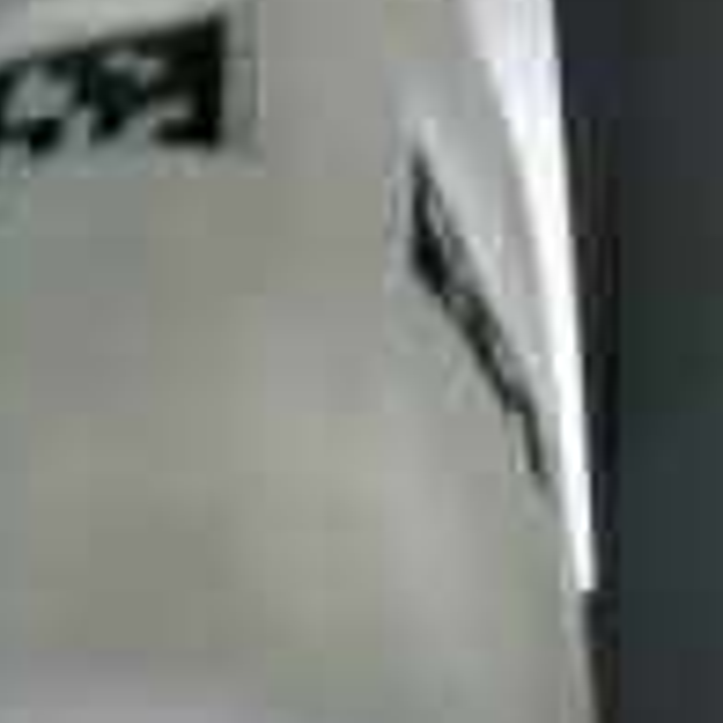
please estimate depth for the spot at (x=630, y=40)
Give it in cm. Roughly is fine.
31 cm.
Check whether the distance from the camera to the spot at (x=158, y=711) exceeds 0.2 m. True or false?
False.
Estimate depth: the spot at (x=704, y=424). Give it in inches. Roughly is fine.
13 in.
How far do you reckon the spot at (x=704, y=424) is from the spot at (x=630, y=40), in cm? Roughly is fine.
7 cm.
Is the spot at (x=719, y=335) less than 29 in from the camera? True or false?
True.
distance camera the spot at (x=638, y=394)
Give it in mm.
332 mm.
